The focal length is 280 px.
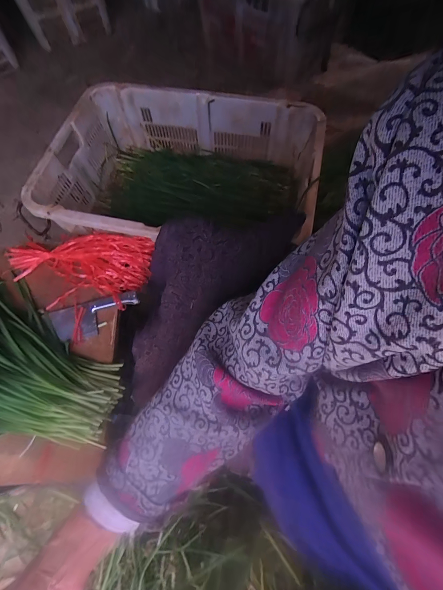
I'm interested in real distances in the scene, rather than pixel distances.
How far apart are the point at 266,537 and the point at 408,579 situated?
45.9 centimetres

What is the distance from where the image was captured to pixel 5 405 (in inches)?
19.84

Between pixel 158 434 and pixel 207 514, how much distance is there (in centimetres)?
46.4

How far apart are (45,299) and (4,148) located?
1.149 meters

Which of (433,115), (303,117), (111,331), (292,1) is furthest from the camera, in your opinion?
(292,1)

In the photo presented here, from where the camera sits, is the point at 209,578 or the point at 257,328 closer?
the point at 257,328

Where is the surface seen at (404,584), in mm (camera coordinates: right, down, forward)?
(125, 197, 194)

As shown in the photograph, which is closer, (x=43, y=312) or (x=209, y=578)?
(x=209, y=578)

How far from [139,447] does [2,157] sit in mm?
1616

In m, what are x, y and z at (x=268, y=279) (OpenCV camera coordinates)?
(0.042, -0.014, 0.251)

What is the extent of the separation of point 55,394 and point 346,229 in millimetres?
545

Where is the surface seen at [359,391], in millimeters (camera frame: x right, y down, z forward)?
(108, 76, 222)

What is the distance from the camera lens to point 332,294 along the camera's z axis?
0.178m

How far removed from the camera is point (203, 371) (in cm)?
26.7

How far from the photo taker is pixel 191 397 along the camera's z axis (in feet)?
0.912

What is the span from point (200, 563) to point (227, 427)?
465 mm

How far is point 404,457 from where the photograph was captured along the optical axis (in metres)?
0.161

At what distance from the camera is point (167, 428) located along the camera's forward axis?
0.914 feet

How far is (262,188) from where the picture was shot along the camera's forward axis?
860 millimetres

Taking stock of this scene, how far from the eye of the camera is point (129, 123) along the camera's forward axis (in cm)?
94.2

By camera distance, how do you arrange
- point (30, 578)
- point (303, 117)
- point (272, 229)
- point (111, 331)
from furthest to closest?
point (303, 117), point (111, 331), point (272, 229), point (30, 578)

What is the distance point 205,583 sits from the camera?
0.511m
